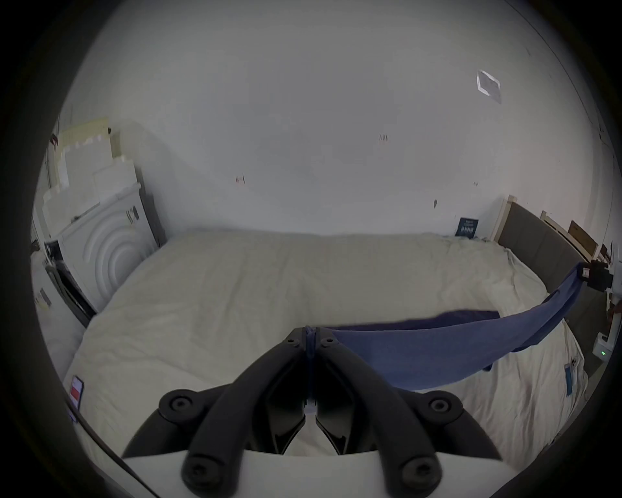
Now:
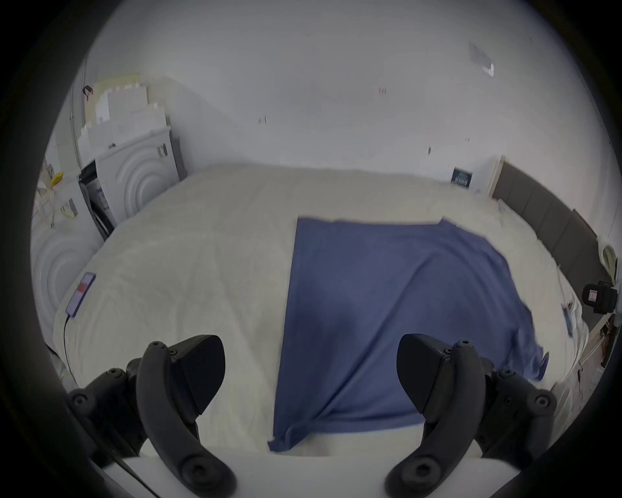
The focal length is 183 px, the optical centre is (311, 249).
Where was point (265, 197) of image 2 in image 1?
[245, 309]
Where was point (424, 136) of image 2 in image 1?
[430, 188]
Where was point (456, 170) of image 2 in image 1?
[462, 220]
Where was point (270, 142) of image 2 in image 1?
[251, 205]
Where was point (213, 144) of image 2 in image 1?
[188, 204]
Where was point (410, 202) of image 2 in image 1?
[419, 293]
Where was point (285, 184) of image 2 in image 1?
[268, 278]
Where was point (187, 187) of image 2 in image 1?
[159, 270]
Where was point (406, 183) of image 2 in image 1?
[412, 253]
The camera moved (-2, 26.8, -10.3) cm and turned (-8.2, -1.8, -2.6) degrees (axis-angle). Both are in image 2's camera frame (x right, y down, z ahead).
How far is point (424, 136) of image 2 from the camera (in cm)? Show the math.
In image 1: (430, 188)
Lens distortion: too large to triangulate
Estimated depth ≈ 79.7 cm
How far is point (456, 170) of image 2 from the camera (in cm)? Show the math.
In image 1: (462, 220)
Lens distortion: too large to triangulate
Estimated depth ≈ 88.0 cm
